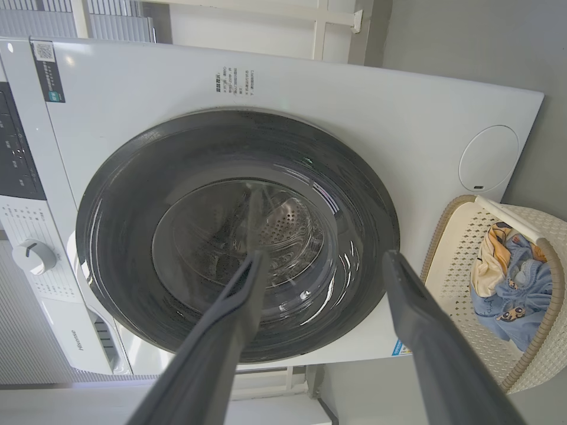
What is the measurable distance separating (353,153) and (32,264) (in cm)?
49.5

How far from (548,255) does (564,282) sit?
3.0cm

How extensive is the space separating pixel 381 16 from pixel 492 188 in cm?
80.6

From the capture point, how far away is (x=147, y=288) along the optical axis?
49.0 cm

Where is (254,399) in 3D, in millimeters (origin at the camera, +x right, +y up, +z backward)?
(-171, -1155, -1823)

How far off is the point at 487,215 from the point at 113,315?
0.619 meters

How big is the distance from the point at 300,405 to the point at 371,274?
155.8 centimetres

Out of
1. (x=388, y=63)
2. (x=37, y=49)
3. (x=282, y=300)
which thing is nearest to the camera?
(x=37, y=49)

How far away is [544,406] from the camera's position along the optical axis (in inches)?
15.36

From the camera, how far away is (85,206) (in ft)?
1.320

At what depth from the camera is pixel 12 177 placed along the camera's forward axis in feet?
1.360

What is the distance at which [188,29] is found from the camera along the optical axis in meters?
1.054

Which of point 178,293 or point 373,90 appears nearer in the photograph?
point 373,90

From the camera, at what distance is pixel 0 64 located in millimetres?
350

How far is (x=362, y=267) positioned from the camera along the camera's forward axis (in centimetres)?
45.8

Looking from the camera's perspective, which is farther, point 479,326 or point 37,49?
point 479,326

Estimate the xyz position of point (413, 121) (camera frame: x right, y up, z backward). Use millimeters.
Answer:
(184, 128, -395)

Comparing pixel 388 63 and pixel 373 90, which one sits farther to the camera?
pixel 388 63

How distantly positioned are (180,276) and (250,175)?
0.233 m

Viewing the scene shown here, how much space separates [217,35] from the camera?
106.7 cm

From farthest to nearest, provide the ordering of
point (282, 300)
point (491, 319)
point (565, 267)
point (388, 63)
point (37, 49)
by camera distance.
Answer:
point (388, 63) > point (282, 300) > point (491, 319) > point (37, 49) > point (565, 267)

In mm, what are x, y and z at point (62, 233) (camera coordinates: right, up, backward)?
(-318, -31, -454)

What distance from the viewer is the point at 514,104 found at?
38.9 cm
